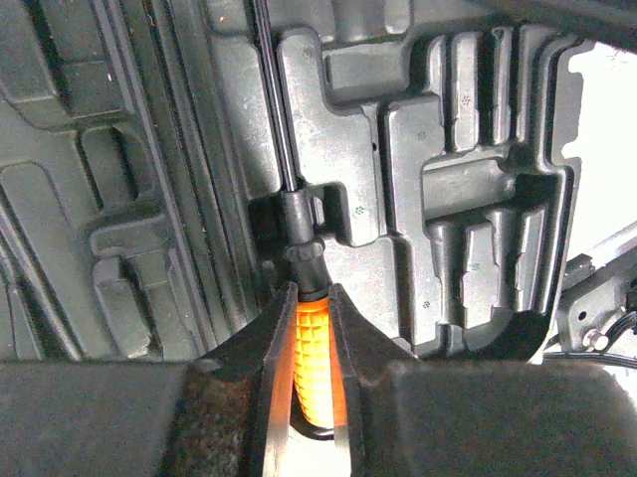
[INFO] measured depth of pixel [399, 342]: 18.8 cm
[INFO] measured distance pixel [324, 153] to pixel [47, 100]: 8.7 cm
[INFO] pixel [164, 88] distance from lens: 11.5 cm
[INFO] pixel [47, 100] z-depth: 11.3 cm
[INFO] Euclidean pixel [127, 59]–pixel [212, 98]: 2.5 cm
